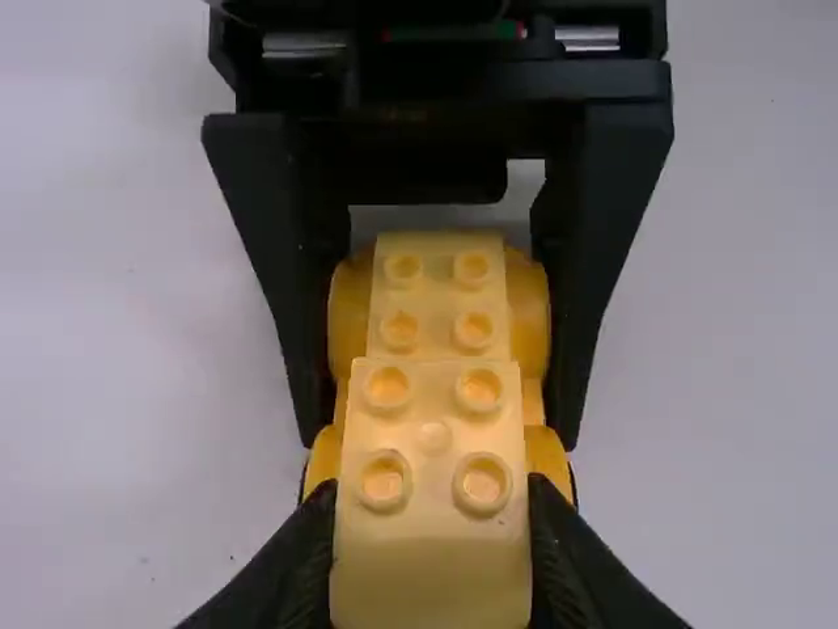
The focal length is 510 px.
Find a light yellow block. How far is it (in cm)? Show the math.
Position in the image: (432, 530)
Endpoints: (338, 493), (527, 493)
Apparent size = 527 - 338 = 189 px
Physical size ≈ 3.1 cm
Depth = focal length × physical size / apparent size = 510 × 3.1 / 189 = 8.4 cm
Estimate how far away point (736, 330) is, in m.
0.166
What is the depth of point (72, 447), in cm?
14.1
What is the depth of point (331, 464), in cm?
10.5
